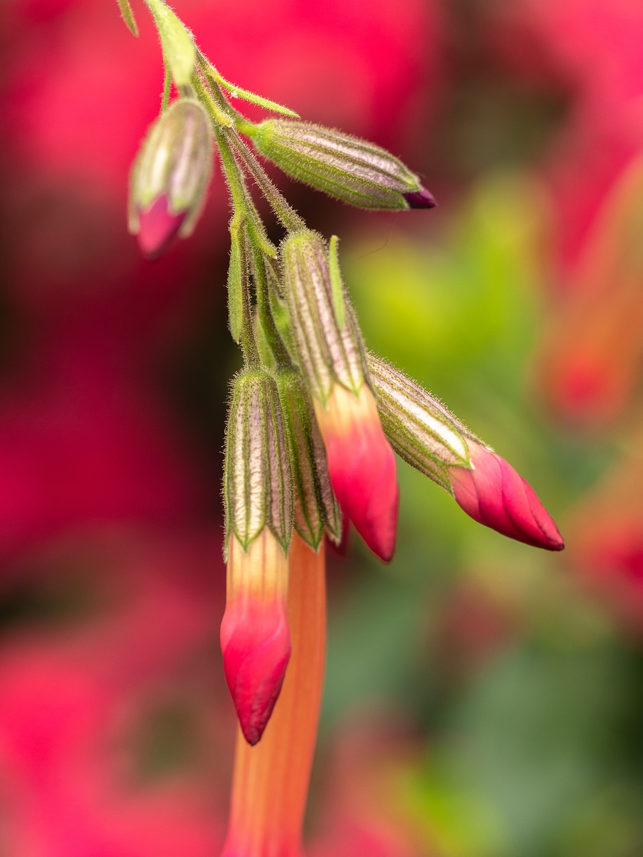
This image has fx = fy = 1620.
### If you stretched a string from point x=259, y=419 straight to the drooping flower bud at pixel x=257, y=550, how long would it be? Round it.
1 cm

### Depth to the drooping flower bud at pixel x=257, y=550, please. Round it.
12 cm

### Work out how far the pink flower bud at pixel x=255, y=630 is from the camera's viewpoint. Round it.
12 cm

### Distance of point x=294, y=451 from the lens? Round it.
13 cm

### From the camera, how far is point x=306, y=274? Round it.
12 cm

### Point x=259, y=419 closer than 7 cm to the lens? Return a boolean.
false

